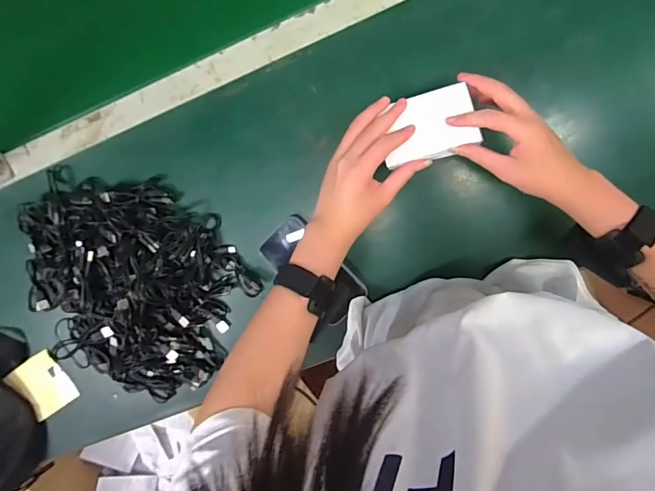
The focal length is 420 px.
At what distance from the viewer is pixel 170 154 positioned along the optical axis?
59.3cm

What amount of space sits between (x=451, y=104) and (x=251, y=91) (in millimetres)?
268

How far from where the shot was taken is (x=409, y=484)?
25.0cm

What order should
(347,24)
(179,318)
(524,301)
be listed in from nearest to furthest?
1. (524,301)
2. (347,24)
3. (179,318)

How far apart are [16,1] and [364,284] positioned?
69.0 centimetres

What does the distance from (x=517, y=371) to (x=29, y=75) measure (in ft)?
2.817

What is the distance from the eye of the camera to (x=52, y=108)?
0.777 metres

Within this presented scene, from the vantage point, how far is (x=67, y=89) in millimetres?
771

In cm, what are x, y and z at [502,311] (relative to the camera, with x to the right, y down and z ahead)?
(14.6, 5.4, 34.4)

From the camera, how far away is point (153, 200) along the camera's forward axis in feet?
1.937

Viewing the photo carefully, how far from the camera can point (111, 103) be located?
59.2 centimetres

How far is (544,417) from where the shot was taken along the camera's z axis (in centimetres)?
27.1

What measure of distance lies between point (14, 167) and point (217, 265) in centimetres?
32.6

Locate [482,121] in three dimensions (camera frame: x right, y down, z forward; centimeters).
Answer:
(14.6, -11.7, 37.6)

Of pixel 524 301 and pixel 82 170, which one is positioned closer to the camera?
pixel 524 301

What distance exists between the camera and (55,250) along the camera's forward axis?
64.1cm

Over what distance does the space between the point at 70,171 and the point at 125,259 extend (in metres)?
0.162

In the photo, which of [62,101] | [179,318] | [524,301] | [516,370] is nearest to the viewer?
[516,370]

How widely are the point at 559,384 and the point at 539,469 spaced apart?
74 millimetres

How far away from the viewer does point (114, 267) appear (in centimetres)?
57.9

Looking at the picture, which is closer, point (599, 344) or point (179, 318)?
point (599, 344)

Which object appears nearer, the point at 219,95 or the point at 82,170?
the point at 219,95

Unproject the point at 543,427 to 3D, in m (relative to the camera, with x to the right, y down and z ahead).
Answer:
(0.137, 0.114, 0.265)
